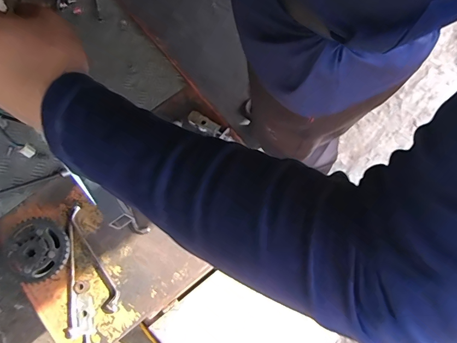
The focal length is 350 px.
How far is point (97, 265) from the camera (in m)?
0.767
